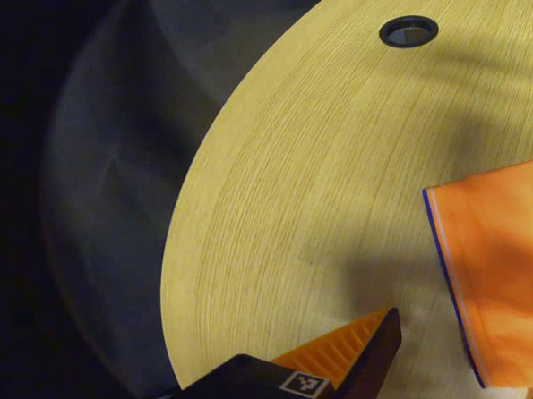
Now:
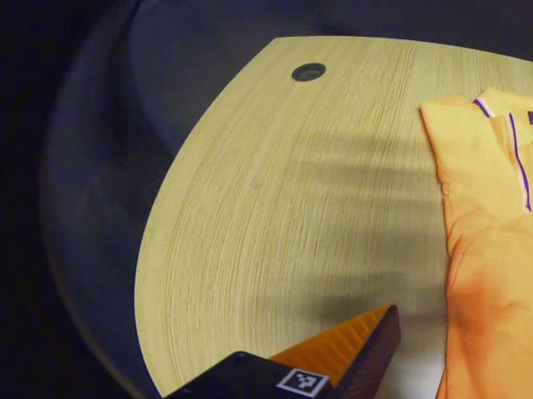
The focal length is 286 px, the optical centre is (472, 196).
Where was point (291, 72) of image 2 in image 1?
[381, 27]
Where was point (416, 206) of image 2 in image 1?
out of view
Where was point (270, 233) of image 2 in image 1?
hidden
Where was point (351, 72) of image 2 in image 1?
[482, 44]
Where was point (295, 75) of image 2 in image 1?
[386, 33]
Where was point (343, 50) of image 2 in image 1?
[466, 2]
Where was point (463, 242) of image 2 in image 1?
out of view
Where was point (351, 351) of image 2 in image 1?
on the gripper
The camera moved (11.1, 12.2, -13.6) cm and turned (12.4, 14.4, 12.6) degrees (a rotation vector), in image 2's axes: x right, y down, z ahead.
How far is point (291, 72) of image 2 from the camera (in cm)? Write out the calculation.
In image 1: (381, 27)
Lens distortion: too large to triangulate
Depth: about 35.6 cm
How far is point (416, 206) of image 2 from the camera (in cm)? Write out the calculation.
In image 1: out of view, so can't triangulate
Depth: about 29.1 cm
